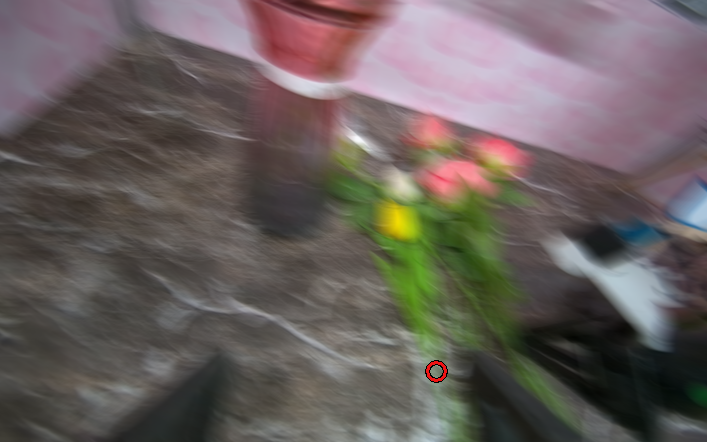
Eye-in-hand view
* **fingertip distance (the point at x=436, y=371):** 18.7 cm
